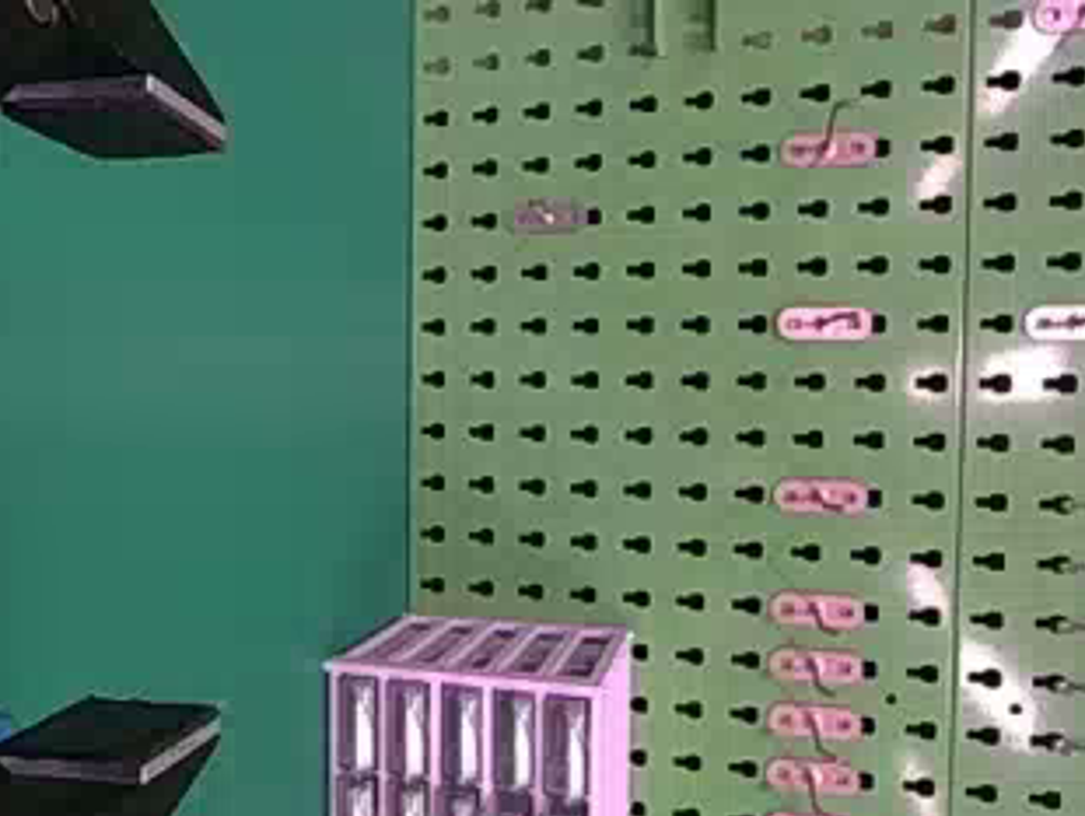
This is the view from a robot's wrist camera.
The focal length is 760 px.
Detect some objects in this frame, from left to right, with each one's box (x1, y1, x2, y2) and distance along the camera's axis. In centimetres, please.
pink pegboard hook: [514, 200, 592, 235], 70.5 cm
pink pegboard hook: [766, 756, 861, 795], 67.4 cm
pink pegboard hook: [766, 700, 864, 742], 67.1 cm
pink pegboard hook: [770, 592, 868, 630], 66.1 cm
pink pegboard hook: [770, 648, 864, 686], 66.9 cm
pink pegboard hook: [774, 480, 872, 515], 66.7 cm
pink pegboard hook: [777, 308, 875, 343], 65.6 cm
pink pegboard hook: [780, 133, 878, 168], 65.5 cm

